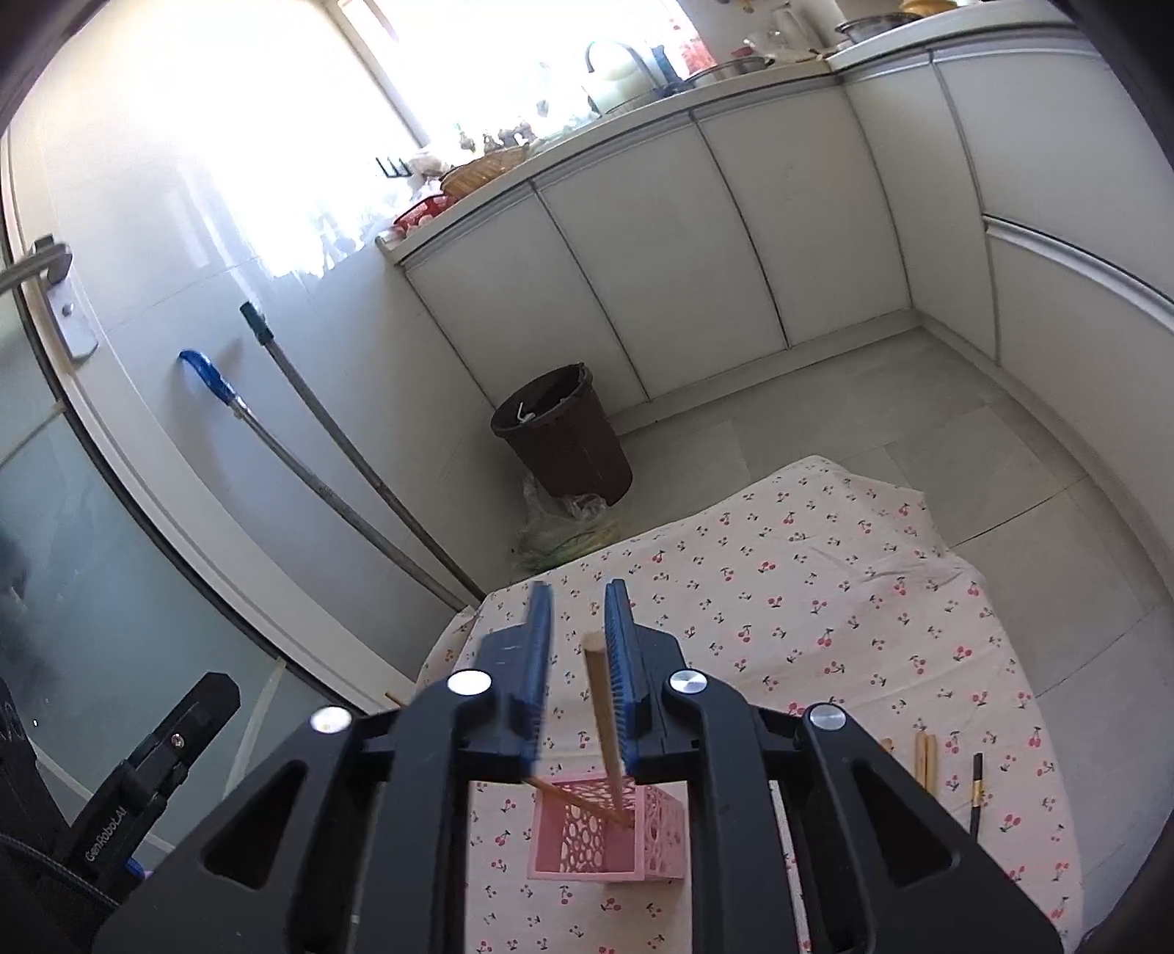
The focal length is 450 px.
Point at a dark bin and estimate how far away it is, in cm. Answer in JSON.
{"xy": [569, 445], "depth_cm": 96.6}
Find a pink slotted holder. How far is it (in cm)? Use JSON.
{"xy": [577, 846], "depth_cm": 24.6}
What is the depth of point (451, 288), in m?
1.034
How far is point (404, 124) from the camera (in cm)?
123.0
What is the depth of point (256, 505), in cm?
50.3
